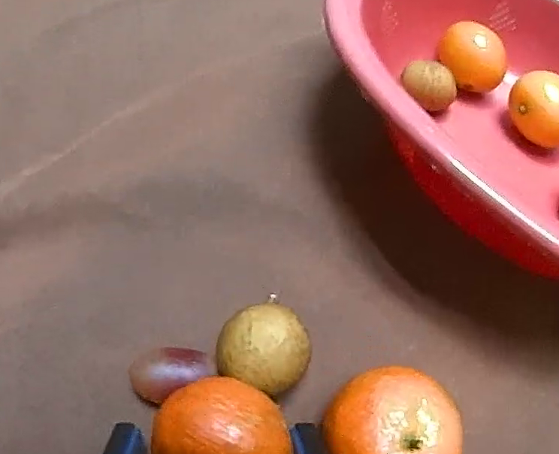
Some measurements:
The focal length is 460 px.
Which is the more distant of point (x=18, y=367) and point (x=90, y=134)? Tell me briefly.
Looks like point (x=90, y=134).
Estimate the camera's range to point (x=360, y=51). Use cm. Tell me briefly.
Looks like 13.9cm.
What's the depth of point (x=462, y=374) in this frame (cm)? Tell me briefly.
14.3cm from the camera.
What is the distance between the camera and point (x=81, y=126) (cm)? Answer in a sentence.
It's roughly 19.3cm from the lens.
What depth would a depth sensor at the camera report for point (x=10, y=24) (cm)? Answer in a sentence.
That's 24.9cm.
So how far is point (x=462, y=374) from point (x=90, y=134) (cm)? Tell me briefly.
Just about 17.8cm.
